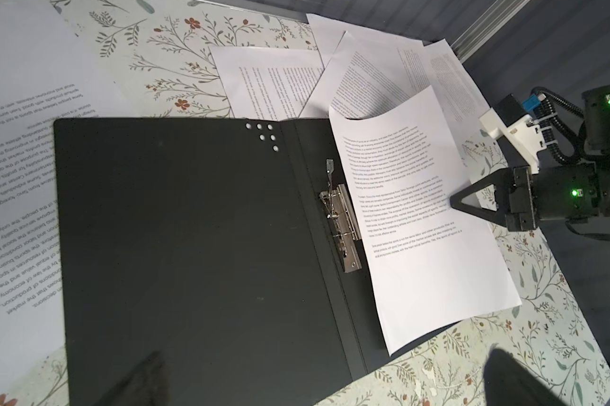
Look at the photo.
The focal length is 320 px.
**Question:** If the gripper moves right in the camera's view, relative to the folder is it heading away from it or toward it?
(A) away from it
(B) toward it
**Answer:** (A) away from it

**Question:** If I widen the canvas only on the side opposite where the folder lies relative to the gripper, do I extend the right or left edge?
(A) right
(B) left
**Answer:** (A) right

